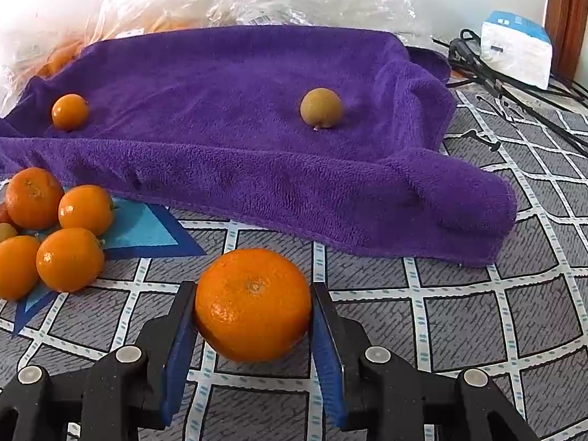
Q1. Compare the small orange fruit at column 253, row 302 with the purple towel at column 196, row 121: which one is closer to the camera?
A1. The small orange fruit is closer.

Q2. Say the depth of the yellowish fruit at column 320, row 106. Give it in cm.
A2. 20 cm, roughly.

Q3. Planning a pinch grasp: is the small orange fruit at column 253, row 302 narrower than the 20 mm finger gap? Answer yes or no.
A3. no

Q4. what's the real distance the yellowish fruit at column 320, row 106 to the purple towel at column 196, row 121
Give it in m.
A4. Around 0.09 m, point to point.

